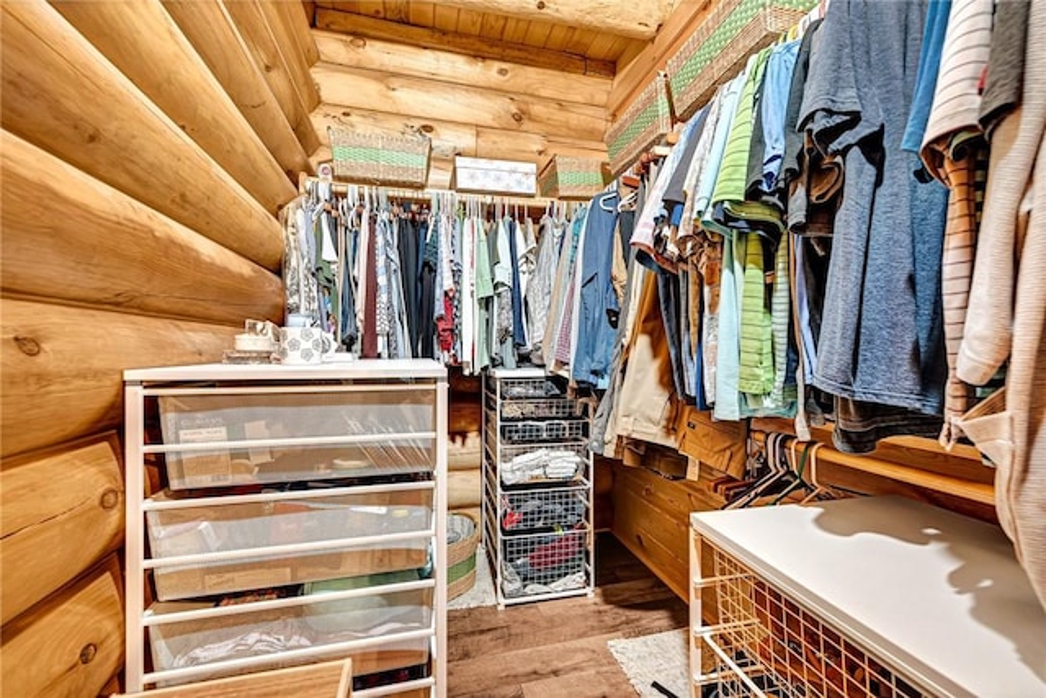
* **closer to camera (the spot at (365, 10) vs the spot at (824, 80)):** the spot at (824, 80)
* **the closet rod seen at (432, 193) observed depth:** 2.47 meters
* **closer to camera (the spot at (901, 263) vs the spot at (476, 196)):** the spot at (901, 263)
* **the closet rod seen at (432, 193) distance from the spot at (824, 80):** 1.77 meters
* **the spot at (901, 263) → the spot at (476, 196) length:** 1.93 meters
